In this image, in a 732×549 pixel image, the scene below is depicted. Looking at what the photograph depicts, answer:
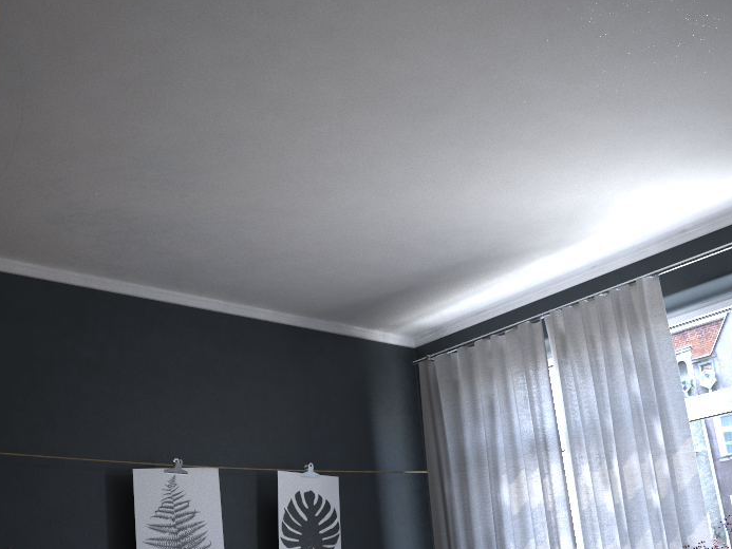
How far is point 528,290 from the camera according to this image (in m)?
5.20

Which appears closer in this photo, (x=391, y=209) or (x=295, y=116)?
(x=295, y=116)

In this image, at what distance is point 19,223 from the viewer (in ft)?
12.8

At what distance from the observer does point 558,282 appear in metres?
5.08

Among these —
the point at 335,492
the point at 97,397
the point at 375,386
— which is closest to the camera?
the point at 97,397

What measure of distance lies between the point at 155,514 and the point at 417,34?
2511mm

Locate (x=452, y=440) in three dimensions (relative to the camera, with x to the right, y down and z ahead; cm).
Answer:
(48, 93, 521)

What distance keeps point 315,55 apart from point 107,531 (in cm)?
240

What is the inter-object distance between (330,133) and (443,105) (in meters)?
0.42

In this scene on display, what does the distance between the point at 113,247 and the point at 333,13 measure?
1.87 metres

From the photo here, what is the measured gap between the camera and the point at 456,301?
17.3ft

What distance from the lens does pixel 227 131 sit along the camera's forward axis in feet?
11.0

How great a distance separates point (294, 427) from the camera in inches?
198

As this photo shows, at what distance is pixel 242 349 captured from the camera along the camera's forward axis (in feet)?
16.3

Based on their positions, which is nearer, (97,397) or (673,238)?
(97,397)

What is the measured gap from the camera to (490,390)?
5108mm

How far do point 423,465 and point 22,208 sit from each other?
2880mm

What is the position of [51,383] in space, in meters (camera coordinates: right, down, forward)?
(-1.44, 0.50, 4.19)

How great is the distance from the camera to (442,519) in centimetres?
518

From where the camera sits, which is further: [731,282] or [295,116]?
[731,282]

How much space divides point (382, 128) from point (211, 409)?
196 cm

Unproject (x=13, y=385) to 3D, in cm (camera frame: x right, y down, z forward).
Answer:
(-157, 49, 407)

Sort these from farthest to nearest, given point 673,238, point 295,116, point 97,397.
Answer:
point 673,238 > point 97,397 > point 295,116
